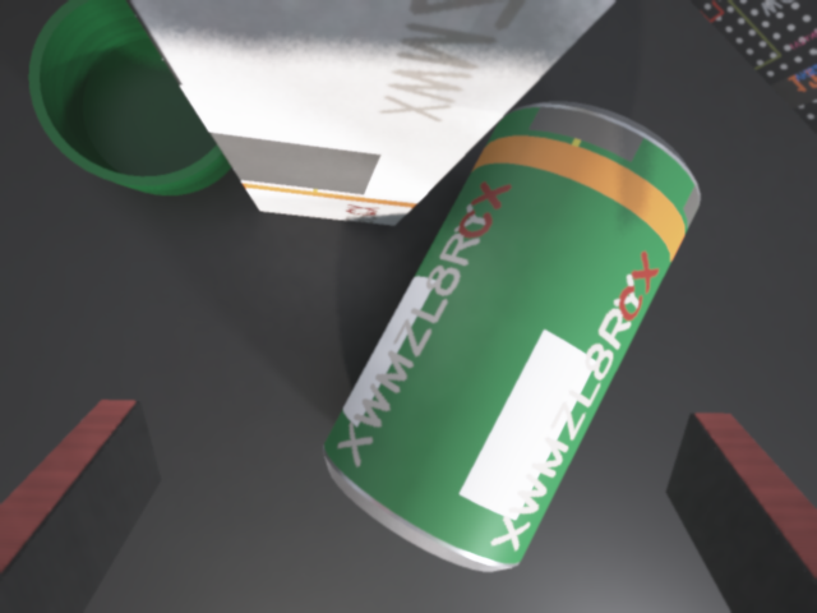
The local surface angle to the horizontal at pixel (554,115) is 48°.
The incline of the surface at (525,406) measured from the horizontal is 1°.
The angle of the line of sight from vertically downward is 10°.
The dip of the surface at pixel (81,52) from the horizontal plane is 85°.
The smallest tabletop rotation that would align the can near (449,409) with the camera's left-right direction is 61°.
